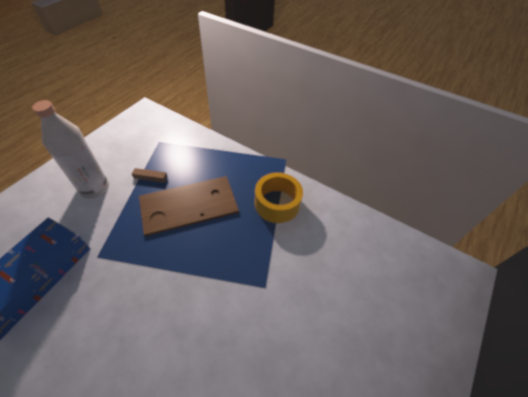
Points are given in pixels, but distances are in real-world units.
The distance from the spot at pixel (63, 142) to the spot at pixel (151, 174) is 18.7 cm.
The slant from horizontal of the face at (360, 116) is 90 degrees.
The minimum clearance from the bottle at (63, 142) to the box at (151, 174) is 5.5 cm.
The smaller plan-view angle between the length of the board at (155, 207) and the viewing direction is 67 degrees.
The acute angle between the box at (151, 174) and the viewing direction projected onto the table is 85 degrees.
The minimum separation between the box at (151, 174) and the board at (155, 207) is 2.7 cm.
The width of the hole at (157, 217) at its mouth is 3.2 cm.
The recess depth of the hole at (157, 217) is 0.4 cm.
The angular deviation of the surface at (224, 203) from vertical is 90 degrees.
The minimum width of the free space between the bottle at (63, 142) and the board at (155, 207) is 8.3 cm.
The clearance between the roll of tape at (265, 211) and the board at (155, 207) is 3.7 cm.
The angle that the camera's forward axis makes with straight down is 38 degrees.
